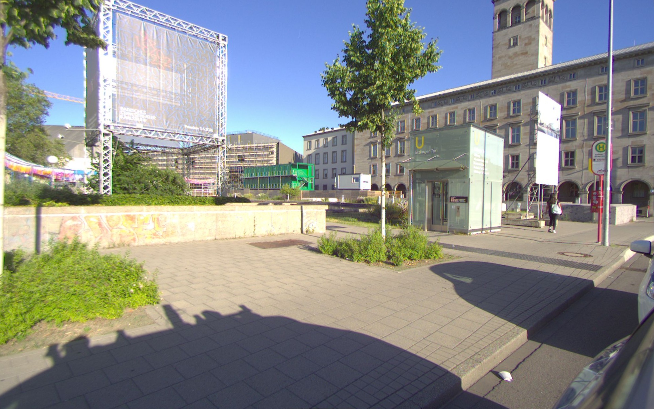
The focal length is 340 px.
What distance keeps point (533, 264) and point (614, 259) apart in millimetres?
2686

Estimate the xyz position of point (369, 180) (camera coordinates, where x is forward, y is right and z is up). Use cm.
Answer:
(6410, 877, 372)

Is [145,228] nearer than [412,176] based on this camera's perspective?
Yes

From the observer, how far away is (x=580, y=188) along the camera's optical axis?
4982cm

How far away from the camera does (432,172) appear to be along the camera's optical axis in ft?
47.6

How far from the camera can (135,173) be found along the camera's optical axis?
15.1 meters

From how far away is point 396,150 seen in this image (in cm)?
6988

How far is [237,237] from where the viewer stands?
9.81m

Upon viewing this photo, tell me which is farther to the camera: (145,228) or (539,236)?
(539,236)

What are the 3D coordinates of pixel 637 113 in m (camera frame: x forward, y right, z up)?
(42.79, 39.86, 10.60)

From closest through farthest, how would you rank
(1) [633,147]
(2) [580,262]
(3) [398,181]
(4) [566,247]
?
(2) [580,262] < (4) [566,247] < (1) [633,147] < (3) [398,181]

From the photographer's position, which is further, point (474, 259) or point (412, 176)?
point (412, 176)

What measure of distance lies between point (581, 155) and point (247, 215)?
5329 centimetres

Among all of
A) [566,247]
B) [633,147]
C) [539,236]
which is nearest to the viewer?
[566,247]

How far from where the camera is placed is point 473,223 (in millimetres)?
13454

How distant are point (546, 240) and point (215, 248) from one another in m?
11.0

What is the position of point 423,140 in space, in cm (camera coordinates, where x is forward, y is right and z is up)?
(1475, 442, 251)

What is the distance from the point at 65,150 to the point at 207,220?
2798 inches

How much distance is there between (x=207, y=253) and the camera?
727 cm

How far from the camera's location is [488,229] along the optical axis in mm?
14366

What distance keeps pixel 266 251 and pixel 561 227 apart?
652 inches

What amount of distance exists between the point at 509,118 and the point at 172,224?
189 ft

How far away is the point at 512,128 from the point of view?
53316mm
